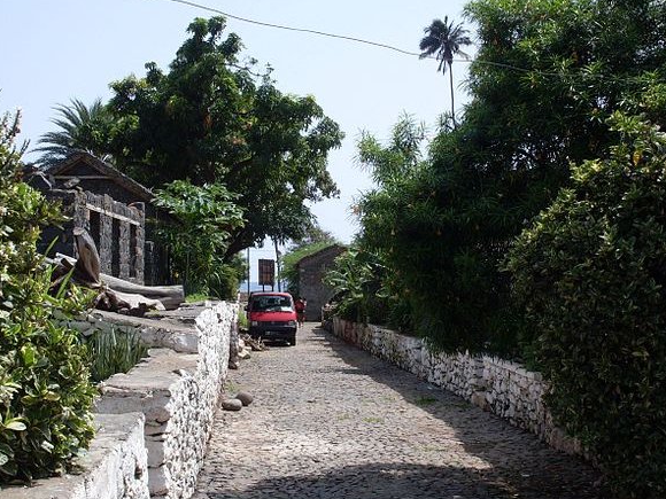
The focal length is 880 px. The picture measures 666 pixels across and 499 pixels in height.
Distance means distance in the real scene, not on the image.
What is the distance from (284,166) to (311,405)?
81.9ft

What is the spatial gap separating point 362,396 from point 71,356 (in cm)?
1243

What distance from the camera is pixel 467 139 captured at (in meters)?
9.35

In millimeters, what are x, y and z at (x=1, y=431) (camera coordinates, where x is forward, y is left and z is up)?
(3282, 1246, -687)

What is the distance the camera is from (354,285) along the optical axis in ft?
101

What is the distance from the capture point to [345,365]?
22550mm

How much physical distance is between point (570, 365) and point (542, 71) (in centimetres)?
324

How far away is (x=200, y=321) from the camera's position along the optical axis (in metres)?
12.3

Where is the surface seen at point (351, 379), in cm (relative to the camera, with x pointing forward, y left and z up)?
(1898, -41, -281)

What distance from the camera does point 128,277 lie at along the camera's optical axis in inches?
763

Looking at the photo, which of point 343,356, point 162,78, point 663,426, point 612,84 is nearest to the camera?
point 663,426

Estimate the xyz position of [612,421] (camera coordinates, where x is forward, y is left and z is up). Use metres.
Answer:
(7.06, -2.25, -1.38)

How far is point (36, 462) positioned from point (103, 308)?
9.22 metres

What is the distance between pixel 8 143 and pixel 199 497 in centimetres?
551

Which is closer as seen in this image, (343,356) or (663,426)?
(663,426)

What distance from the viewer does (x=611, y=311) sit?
688 centimetres

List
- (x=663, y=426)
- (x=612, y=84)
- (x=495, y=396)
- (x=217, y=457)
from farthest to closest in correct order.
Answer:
(x=495, y=396), (x=217, y=457), (x=612, y=84), (x=663, y=426)

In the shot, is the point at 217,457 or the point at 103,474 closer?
the point at 103,474

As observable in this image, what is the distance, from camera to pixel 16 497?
3.28 m

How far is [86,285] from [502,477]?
6227 mm

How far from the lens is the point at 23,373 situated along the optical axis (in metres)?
3.53

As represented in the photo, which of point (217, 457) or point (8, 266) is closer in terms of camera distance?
point (8, 266)

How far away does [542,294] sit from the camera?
7554 mm
